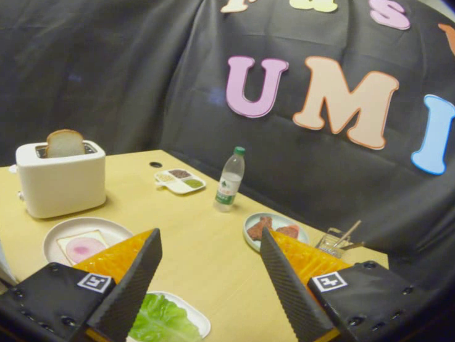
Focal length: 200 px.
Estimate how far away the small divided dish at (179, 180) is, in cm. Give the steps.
Real size ≈ 18.2 cm
Opposite edges: (155, 181), (204, 181)
Size in the image = 204 − 155 = 49 px
Distance = focal length × real size / size in the image = 200 × 18.2 / 49 = 74.3 cm
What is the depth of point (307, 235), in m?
0.50
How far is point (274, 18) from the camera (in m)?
0.68
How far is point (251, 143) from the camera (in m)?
0.83
